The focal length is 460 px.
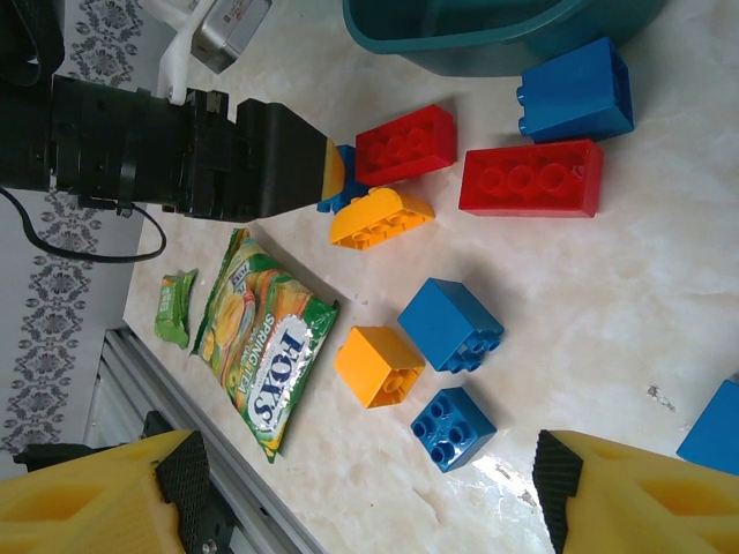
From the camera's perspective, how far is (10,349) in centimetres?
59.9

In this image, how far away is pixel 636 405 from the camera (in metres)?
0.196

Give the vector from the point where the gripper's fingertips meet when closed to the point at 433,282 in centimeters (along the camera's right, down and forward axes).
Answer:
(3.3, -3.5, 14.5)

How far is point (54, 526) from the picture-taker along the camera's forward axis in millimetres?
58

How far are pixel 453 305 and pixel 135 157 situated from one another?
0.556ft

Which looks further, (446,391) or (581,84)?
(446,391)

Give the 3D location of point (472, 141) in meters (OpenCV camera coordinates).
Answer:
(0.060, -0.082, 0.265)

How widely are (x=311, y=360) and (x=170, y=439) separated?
243mm

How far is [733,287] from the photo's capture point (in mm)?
176

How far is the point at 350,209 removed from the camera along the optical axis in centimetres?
28.5

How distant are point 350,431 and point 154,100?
9.12 inches

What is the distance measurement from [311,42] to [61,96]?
9.51 inches

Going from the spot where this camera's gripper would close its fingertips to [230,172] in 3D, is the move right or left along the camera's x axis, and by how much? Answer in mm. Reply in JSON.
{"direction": "left", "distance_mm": 70}

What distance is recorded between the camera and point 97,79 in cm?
57.7

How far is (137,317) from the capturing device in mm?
594

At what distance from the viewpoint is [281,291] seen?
343 mm

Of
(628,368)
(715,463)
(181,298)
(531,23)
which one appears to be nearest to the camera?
(715,463)

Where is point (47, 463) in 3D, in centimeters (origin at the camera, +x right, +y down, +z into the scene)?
(-26.6, 15.0, 37.1)

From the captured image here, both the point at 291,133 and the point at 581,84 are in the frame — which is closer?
the point at 581,84

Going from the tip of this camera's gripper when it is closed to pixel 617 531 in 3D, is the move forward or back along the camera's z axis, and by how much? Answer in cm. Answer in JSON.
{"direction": "back", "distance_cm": 2.8}

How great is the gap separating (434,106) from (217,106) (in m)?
0.118

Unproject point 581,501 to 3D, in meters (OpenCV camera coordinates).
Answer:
(0.036, 0.037, 0.076)

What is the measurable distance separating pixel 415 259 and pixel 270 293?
0.124 metres

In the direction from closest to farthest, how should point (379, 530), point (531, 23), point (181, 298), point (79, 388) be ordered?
point (531, 23), point (379, 530), point (181, 298), point (79, 388)

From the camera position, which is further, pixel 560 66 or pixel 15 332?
pixel 15 332

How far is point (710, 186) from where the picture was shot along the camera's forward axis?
18.5 cm

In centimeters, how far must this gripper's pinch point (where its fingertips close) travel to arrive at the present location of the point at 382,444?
21.0
